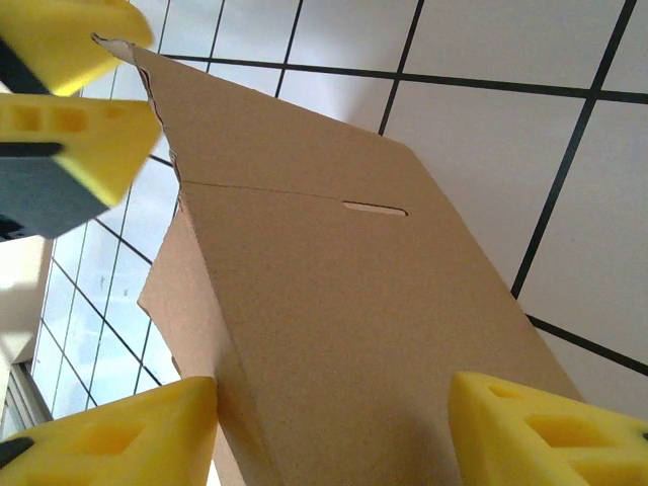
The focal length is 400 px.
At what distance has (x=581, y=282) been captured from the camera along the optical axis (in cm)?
16.8

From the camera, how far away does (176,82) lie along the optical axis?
12.5 cm

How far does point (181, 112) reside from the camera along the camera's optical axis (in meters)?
0.117

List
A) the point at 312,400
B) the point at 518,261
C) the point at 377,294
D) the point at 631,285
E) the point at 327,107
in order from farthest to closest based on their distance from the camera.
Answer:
the point at 327,107 > the point at 518,261 > the point at 631,285 > the point at 377,294 > the point at 312,400

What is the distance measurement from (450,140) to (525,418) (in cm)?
16.6

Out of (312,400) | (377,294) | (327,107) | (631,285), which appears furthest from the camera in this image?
(327,107)

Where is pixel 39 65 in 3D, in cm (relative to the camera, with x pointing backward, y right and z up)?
(-17.1, -12.2, 7.8)

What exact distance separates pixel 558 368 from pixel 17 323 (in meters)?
0.810

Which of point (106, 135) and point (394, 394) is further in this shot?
point (106, 135)

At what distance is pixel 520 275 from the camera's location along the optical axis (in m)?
0.183

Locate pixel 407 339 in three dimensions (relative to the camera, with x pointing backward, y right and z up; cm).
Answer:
(-11.0, 2.3, -2.5)

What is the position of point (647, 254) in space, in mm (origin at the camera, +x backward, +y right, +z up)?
(-154, 126, -3)

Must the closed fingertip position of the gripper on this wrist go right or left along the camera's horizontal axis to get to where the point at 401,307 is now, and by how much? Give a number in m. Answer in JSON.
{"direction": "right", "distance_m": 0.021}

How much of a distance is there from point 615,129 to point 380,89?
0.122 metres

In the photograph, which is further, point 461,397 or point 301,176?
point 301,176

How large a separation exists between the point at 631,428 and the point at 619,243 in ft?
0.404

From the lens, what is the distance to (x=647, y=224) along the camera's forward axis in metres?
0.155

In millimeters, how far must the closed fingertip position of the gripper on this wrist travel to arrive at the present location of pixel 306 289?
26

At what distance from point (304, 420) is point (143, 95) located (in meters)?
0.445

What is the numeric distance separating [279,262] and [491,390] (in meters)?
0.055

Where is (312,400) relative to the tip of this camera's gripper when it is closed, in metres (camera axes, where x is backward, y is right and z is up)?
(0.013, -0.004, 0.004)

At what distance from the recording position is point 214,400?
9.0cm

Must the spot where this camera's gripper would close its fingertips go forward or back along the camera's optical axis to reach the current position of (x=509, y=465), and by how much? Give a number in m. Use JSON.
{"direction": "back", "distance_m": 0.029}

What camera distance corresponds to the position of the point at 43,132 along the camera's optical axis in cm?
12.8

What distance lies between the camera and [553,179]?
0.176 meters

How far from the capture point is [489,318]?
0.490ft
